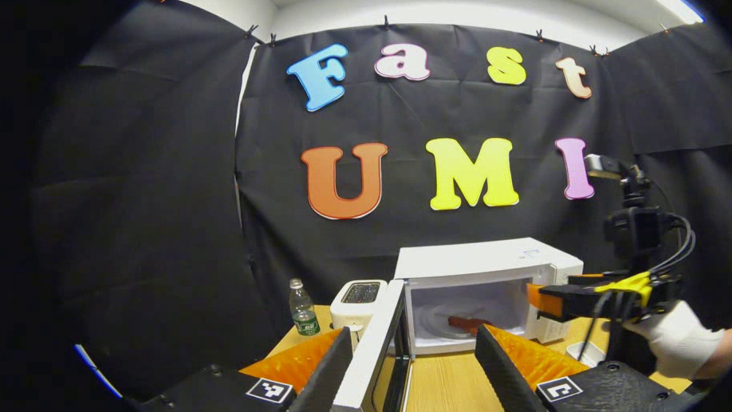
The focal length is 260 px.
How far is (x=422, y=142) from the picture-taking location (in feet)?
2.81

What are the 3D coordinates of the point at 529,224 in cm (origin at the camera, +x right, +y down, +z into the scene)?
(59.6, 7.2, 79.7)

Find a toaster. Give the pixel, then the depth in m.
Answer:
[359, 300], 0.508 m

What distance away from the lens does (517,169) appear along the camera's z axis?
0.82 m

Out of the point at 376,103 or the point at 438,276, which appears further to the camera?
the point at 376,103

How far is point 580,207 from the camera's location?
752 millimetres

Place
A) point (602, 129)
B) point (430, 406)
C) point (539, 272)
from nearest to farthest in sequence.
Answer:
1. point (430, 406)
2. point (539, 272)
3. point (602, 129)

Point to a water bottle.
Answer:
[302,309]

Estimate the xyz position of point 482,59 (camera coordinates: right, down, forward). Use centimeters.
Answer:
(44.5, -71.9, 82.4)

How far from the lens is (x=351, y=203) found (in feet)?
2.79

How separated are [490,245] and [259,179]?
30.51 inches

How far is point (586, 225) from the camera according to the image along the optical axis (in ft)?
2.44

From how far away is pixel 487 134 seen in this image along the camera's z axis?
0.83m

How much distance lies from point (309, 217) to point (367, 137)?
1.211ft

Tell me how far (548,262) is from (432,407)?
0.38m

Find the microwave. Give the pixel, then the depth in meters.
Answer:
[489, 262], 0.443 meters

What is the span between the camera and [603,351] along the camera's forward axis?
26.5 centimetres

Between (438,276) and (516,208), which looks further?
(516,208)

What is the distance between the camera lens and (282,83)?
0.88 metres

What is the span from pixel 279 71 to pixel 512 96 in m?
0.95
